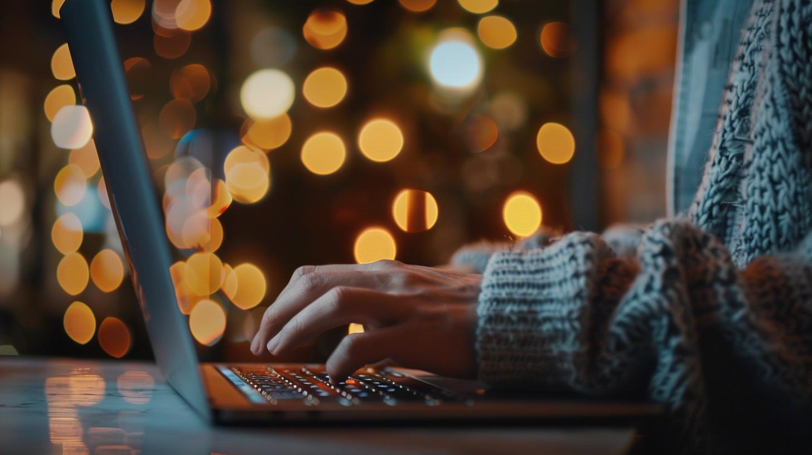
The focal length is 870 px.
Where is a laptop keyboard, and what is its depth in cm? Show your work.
Pixel: (343, 389)
Edge pixels: (230, 368), (467, 397)
Apparent size = √((467 − 230)² + (397 − 368)²) = 239 px
Actual size ≈ 13.9 cm
Depth = focal length × actual size / apparent size = 870 × 13.9 / 239 = 50.6 cm
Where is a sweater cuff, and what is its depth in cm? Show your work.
Pixel: (537, 312)
Edge pixels: (505, 385), (573, 232)
Apparent size = √((573 − 505)² + (385 − 232)²) = 167 px
Actual size ≈ 9.6 cm
Depth = focal length × actual size / apparent size = 870 × 9.6 / 167 = 50.0 cm
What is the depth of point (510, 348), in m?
0.50
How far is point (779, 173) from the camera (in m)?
0.57
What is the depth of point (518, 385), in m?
0.51
